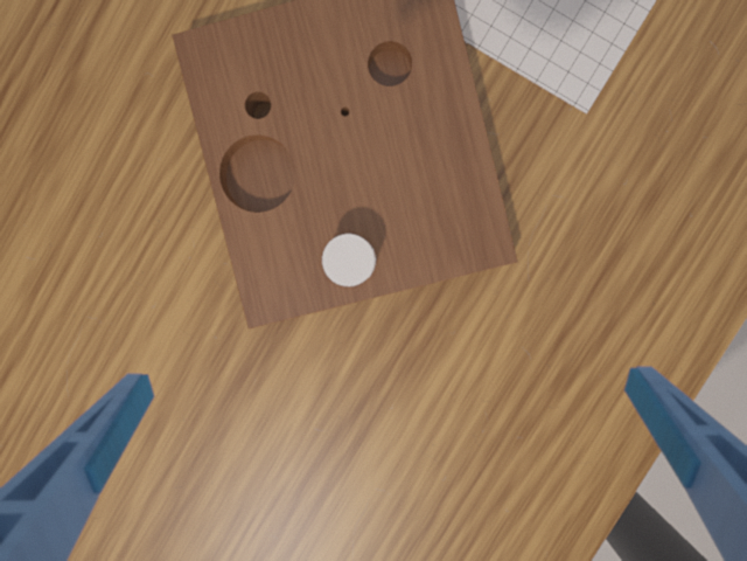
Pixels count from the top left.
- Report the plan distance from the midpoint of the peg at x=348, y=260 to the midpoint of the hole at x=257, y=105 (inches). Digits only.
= 4
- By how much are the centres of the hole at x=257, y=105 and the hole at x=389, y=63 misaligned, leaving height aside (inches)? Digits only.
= 3
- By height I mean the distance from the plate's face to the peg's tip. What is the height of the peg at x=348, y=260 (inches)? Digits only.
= 1
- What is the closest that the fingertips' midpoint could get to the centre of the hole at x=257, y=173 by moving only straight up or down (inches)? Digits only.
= 4
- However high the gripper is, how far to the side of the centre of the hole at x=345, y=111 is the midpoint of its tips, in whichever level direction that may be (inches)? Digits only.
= 5
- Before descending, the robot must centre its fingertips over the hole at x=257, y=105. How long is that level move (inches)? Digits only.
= 6
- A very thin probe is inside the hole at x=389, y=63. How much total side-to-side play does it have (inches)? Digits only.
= 1
